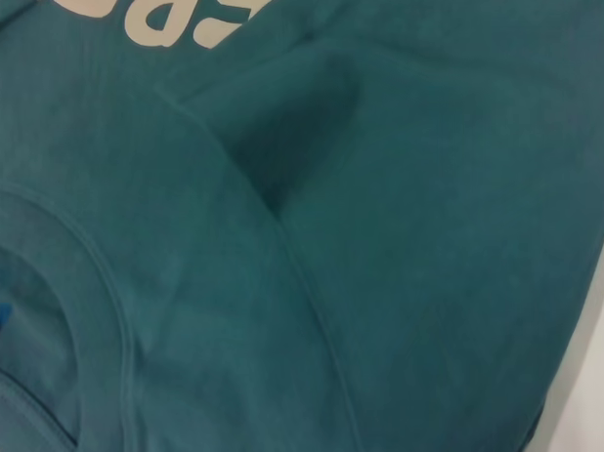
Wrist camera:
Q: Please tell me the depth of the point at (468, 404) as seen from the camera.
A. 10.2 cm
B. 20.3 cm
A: B
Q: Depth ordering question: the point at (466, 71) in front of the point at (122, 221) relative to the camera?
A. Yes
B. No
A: A
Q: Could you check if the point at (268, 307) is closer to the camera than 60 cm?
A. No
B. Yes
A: B
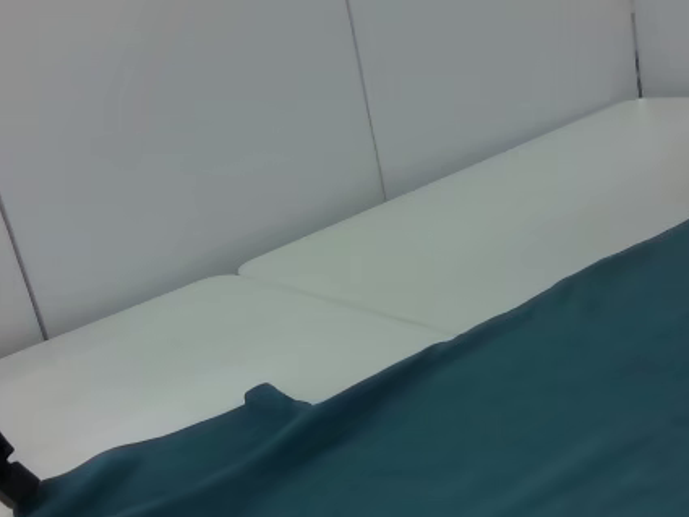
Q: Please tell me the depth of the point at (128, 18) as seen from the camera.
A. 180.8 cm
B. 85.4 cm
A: B
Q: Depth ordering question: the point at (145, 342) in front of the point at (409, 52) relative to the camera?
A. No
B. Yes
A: B
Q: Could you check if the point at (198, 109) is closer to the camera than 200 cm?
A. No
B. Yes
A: B
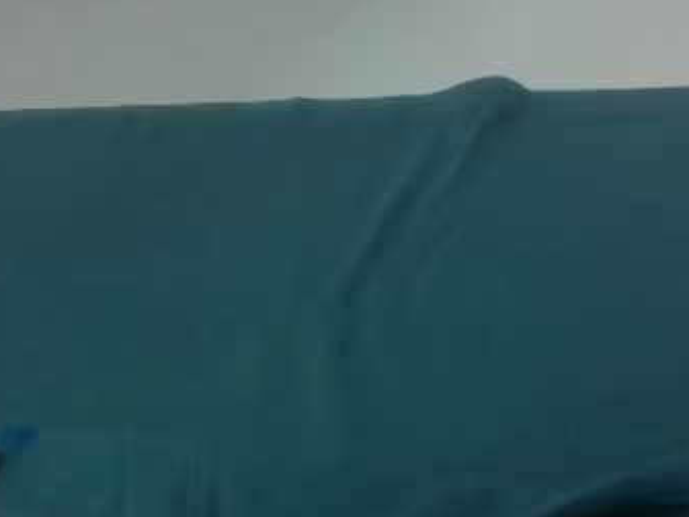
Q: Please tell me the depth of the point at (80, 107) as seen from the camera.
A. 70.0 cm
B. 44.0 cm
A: A
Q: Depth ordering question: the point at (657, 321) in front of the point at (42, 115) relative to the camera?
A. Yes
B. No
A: A
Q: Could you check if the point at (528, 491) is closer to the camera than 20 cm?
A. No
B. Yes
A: A
